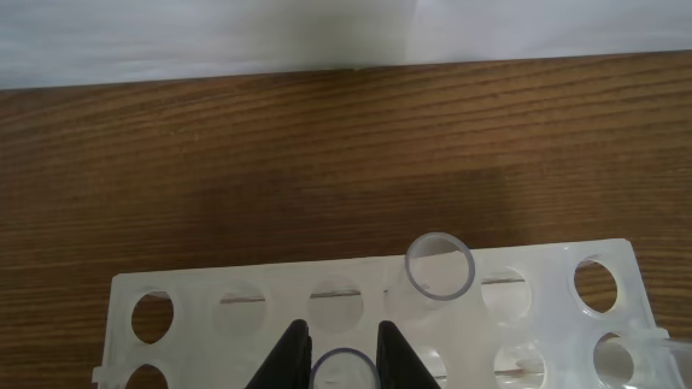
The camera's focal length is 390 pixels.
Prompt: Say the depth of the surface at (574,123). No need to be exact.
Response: 25 centimeters

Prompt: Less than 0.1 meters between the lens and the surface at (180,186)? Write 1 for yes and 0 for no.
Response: 0

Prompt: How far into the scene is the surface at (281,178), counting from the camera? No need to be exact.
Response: 24 centimeters

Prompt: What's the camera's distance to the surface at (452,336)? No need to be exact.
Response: 13 centimeters

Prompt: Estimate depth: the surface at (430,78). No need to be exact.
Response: 27 centimeters

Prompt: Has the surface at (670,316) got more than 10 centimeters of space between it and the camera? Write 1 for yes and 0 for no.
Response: 1

